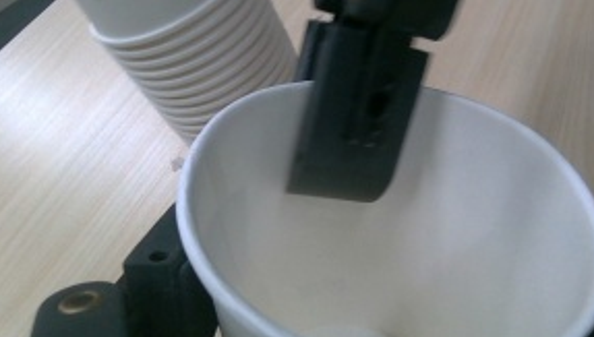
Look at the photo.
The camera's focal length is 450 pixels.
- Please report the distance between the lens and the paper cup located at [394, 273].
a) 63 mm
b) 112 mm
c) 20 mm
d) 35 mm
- b
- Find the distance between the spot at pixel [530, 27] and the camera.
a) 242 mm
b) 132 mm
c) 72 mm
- a
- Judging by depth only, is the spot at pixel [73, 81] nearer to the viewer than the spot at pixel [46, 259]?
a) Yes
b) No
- b
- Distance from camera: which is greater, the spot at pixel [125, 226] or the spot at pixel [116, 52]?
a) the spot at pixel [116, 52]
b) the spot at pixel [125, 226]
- b
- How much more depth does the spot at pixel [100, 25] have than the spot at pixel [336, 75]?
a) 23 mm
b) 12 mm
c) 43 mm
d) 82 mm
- d
